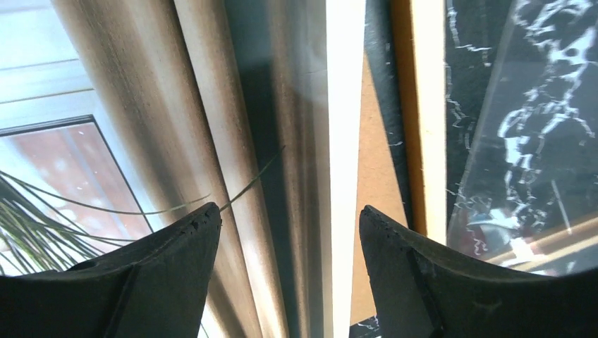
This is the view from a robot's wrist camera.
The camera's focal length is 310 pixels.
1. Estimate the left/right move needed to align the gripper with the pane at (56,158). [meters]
0.114 m to the left, more or less.
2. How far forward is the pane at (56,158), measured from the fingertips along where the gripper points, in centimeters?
About 1.8 cm.
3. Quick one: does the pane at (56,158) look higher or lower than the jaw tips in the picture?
The pane at (56,158) is higher in the picture.
